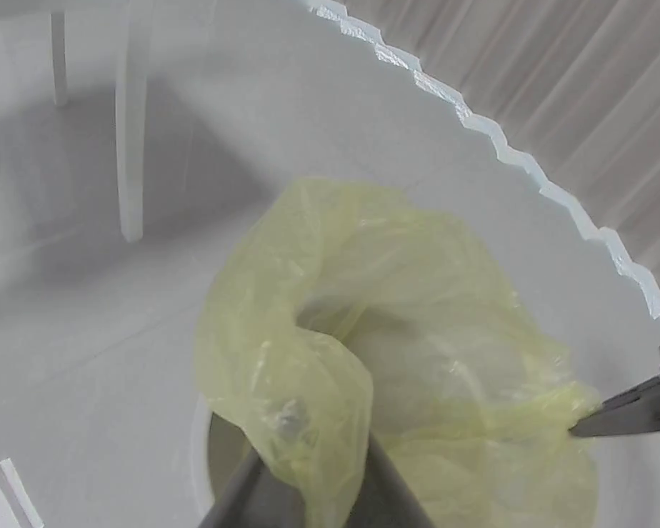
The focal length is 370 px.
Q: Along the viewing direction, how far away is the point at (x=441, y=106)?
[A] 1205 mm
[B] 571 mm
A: A
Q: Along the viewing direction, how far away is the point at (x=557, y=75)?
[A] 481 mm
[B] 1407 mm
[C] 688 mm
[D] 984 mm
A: D
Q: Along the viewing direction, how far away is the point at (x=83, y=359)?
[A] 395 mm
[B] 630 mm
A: A
